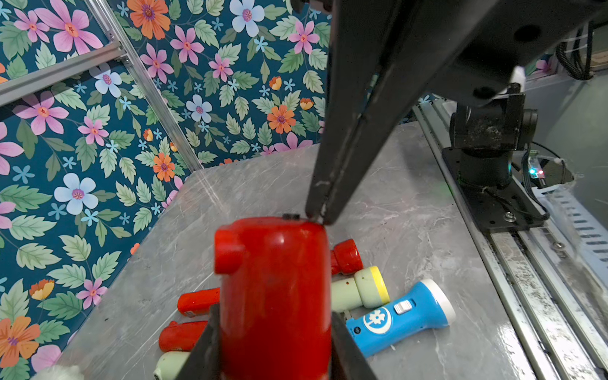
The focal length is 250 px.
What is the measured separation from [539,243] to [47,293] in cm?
82.9

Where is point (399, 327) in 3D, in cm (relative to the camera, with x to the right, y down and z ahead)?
(10.6, 14.7, 30.2)

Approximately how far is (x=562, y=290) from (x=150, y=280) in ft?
2.200

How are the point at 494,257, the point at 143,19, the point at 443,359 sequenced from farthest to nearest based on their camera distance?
the point at 143,19 → the point at 494,257 → the point at 443,359

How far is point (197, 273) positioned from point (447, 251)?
453 mm

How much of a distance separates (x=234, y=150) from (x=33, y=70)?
509 mm

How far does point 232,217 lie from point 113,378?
344 mm

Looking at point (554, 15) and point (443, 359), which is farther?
point (443, 359)

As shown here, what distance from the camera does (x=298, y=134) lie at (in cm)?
78.7

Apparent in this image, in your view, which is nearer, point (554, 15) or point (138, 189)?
point (554, 15)

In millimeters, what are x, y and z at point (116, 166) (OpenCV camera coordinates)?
(-499, -59, 618)

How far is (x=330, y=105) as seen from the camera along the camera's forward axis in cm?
7.4

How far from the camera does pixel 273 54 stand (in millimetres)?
659

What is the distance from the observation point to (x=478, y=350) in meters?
0.298

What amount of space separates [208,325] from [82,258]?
646 millimetres

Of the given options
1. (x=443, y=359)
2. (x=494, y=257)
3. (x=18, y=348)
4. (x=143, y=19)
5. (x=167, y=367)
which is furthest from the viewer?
(x=143, y=19)

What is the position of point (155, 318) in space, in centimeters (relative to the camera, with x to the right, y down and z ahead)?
(-27.7, 22.3, 44.5)

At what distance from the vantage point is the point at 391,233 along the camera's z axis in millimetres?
447

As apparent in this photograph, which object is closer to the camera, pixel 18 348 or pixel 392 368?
pixel 392 368

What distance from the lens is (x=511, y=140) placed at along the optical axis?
0.347 m

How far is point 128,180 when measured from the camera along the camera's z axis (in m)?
0.648

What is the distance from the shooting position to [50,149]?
0.481m

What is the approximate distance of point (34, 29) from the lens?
47.6 centimetres
